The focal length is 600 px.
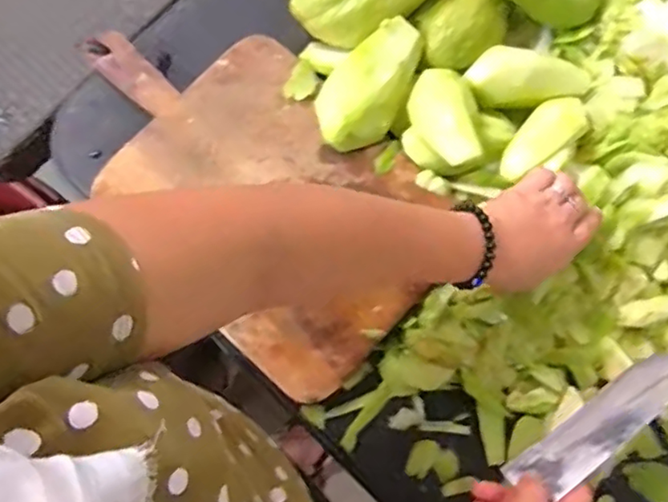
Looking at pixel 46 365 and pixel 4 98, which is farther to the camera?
pixel 4 98

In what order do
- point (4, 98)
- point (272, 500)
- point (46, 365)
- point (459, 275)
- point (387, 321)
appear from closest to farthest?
point (46, 365), point (272, 500), point (459, 275), point (387, 321), point (4, 98)

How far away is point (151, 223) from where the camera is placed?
0.287 m

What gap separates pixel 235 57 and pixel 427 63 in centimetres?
18.3

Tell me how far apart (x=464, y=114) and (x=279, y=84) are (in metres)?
0.177

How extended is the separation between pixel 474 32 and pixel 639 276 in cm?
27.2

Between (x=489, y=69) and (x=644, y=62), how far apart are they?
0.457ft

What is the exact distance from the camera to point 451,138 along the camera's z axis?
1.688ft

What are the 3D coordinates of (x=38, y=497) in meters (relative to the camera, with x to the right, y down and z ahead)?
(-0.082, 0.069, 0.170)

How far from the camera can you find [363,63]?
1.742ft

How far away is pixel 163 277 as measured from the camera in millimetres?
273

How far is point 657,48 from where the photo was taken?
0.518m

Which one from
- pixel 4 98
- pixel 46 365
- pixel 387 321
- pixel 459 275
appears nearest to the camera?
pixel 46 365

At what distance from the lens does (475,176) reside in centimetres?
58.2

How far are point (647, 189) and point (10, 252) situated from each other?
53.3 cm

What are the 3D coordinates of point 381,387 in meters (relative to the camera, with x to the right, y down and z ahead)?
(0.044, 0.126, 0.556)

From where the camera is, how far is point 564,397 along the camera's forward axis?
549mm

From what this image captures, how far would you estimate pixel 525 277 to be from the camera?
49.7cm

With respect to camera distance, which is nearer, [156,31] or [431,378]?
[431,378]

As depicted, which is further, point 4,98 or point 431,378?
point 4,98

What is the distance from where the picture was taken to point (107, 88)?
587mm

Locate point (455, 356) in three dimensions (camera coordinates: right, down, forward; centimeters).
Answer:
(11.1, 9.7, 55.3)

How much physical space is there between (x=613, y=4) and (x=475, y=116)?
6.91 inches
